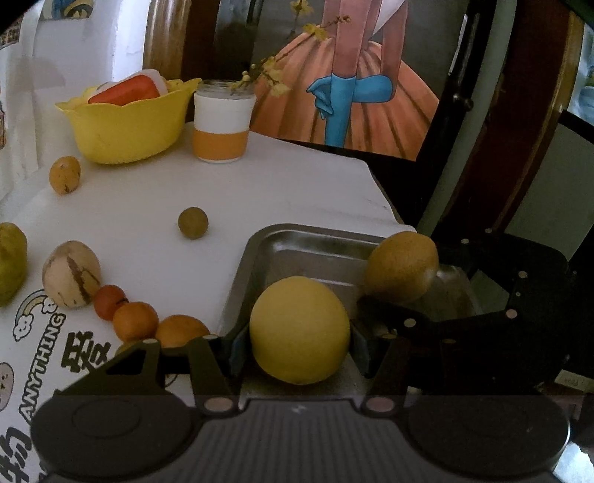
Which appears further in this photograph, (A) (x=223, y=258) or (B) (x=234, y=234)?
(B) (x=234, y=234)

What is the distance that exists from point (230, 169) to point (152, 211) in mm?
129

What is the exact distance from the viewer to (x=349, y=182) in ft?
1.25

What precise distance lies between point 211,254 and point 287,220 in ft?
0.30

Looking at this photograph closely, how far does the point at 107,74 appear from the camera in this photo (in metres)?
0.32

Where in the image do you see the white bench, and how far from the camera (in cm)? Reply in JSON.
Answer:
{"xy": [304, 186], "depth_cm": 34.5}

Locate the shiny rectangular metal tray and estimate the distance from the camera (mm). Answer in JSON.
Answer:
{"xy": [316, 247], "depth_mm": 247}

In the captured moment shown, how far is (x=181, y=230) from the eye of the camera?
0.23 metres

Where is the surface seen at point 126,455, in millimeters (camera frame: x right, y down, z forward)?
(-35, 40, 36)

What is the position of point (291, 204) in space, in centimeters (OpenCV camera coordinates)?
(-0.9, -5.9, 30.6)

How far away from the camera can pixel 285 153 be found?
41.6cm

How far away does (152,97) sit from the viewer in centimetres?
26.0

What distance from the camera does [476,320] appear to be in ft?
0.42

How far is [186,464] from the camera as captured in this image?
37mm

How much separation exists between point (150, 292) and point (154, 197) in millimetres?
134

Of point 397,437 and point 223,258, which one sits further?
point 223,258

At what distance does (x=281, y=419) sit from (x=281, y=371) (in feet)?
0.25

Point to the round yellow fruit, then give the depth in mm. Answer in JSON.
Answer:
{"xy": [299, 330], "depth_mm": 124}

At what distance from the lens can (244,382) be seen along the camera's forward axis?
146mm

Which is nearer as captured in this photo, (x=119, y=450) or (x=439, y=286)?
(x=119, y=450)
